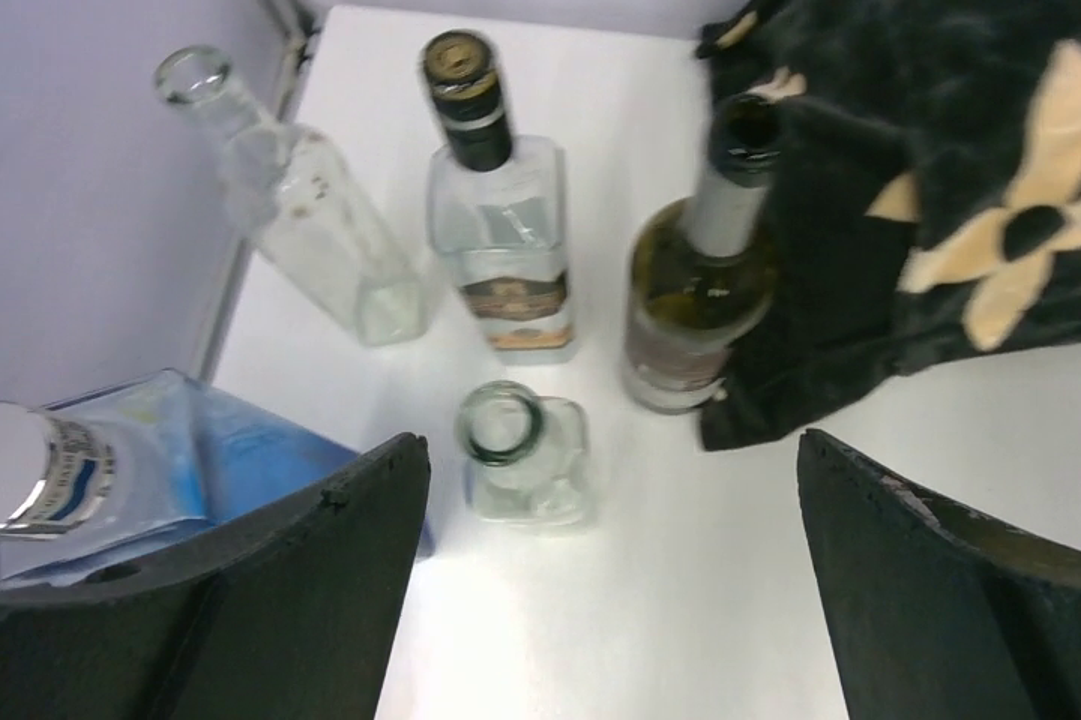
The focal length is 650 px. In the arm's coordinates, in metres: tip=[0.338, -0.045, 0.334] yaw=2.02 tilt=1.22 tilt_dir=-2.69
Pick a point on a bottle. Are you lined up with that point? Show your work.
Bottle: at (302, 210)
Spot straight below the gripper: (610, 543)
Error right in the picture ≈ -0.151 m
Error up in the picture ≈ 0.141 m
Picture right, in the arm's axes = (cos(yaw), sin(yaw)) = (cos(2.02), sin(2.02)) = (-0.434, 0.901)
Picture up, in the arm's axes = (-sin(yaw), cos(yaw)) = (-0.901, -0.434)
Move = error right × picture right + error up × picture up = -0.151 × (-0.434, 0.901) + 0.141 × (-0.901, -0.434) = (-0.062, -0.197) m
New position = tip + move = (0.338, -0.045) + (-0.062, -0.197) = (0.276, -0.242) m
Distance to move = √((-0.062)² + (-0.197)²) = 0.207 m
Lined up (within 0.02 m)? 0.207 ≥ 0.02, so no
